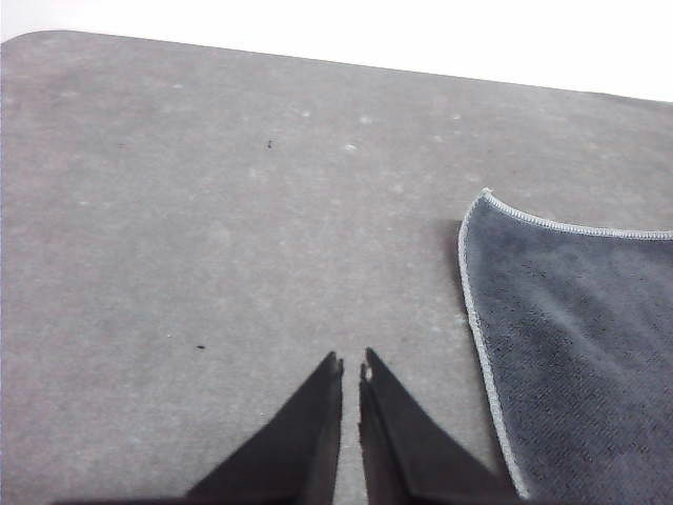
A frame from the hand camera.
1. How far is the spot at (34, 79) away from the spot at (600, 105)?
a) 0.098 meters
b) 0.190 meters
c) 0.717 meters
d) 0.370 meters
c
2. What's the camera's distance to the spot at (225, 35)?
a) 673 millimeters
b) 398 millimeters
a
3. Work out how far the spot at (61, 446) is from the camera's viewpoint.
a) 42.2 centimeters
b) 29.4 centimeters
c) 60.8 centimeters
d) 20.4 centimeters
d
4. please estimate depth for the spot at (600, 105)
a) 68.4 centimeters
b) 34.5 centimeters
a
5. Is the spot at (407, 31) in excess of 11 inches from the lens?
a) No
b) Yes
b
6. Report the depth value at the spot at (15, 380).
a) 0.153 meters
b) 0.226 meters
b
